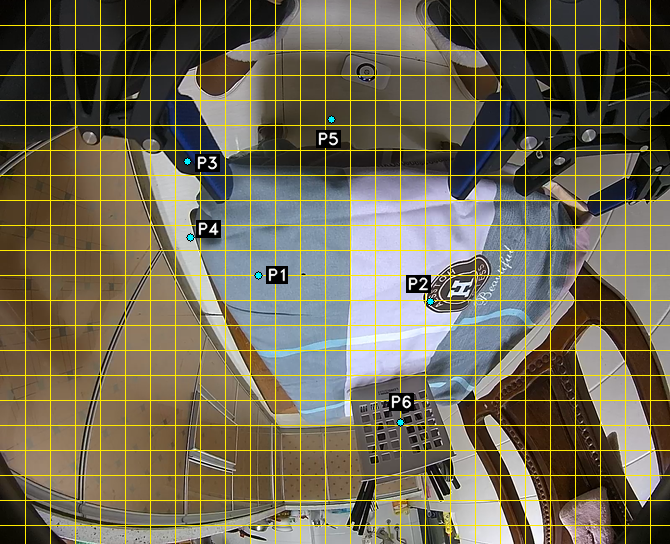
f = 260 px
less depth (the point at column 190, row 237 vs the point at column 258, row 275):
point at column 258, row 275
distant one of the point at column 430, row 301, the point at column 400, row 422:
point at column 400, row 422
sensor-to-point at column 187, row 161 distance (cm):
6.9
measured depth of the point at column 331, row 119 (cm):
48.1
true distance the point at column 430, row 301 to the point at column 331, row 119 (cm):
43.9
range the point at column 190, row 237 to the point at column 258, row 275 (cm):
58.4
